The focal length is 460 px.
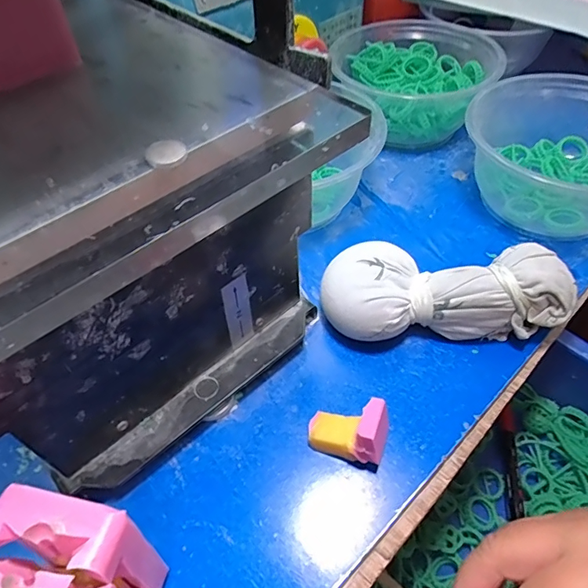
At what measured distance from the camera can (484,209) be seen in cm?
33.5

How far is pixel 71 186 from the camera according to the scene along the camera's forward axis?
125 mm

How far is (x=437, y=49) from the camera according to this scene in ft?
1.340

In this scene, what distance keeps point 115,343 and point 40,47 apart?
0.106 m

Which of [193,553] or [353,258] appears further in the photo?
[353,258]

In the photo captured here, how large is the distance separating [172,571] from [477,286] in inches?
7.84

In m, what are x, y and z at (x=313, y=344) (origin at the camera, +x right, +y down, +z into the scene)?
(0.012, 0.030, 0.270)

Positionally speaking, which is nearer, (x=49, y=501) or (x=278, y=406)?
(x=49, y=501)

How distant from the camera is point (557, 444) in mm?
353

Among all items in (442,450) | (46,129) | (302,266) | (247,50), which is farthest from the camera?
(302,266)

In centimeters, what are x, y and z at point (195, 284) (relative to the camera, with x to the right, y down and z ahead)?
(-4.1, -0.4, 19.0)

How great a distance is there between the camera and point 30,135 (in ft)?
0.469

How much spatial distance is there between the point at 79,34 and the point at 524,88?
0.307 metres

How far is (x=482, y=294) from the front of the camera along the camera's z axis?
0.240 meters

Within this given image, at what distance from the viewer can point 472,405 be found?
0.794ft

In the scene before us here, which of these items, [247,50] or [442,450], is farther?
[442,450]

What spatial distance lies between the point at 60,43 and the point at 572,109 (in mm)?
347

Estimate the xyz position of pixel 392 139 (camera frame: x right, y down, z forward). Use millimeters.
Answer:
(81, -126, 377)

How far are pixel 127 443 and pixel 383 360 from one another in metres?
0.141

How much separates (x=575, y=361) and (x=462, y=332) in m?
0.142

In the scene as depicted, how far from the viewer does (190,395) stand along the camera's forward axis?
235mm

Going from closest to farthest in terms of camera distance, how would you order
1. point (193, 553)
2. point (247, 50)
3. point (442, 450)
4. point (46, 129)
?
point (46, 129) < point (247, 50) < point (193, 553) < point (442, 450)

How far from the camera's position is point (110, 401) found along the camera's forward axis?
201mm
